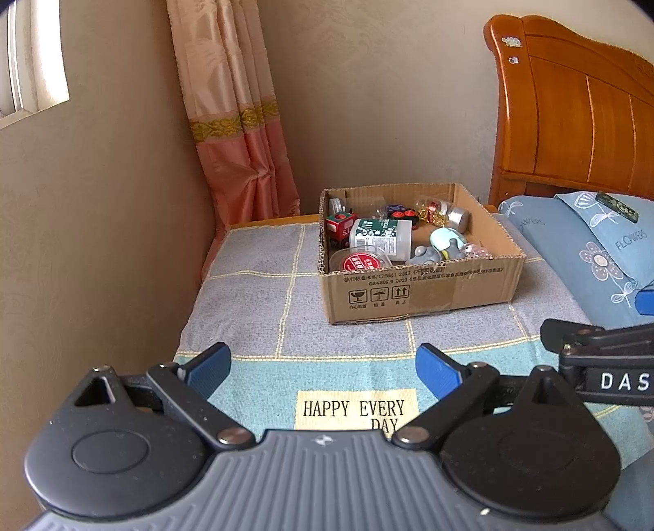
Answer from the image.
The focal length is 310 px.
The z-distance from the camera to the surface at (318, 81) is 86.1 cm.
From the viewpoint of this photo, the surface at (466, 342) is 32.3 cm away.
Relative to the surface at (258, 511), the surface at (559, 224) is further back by 63.3 cm.
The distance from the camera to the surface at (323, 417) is 27.5 cm.
